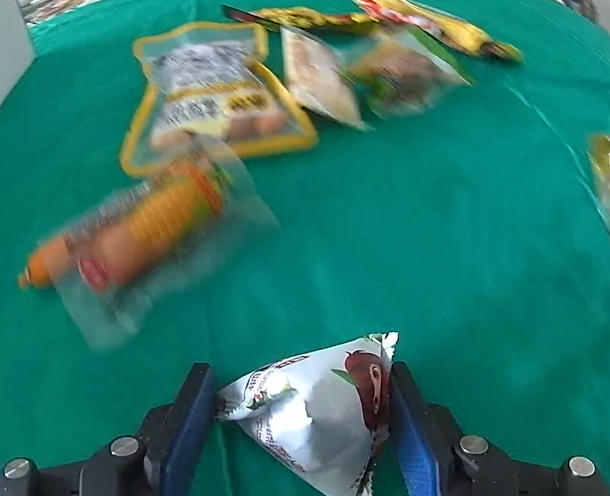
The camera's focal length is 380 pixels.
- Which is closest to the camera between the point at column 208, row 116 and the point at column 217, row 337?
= point at column 217, row 337
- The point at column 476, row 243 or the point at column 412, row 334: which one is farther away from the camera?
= point at column 476, row 243
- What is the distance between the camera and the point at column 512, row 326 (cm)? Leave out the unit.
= 13.3
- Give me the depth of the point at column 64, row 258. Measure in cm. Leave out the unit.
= 13.3
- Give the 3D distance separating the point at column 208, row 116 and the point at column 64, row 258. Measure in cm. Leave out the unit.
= 9.5
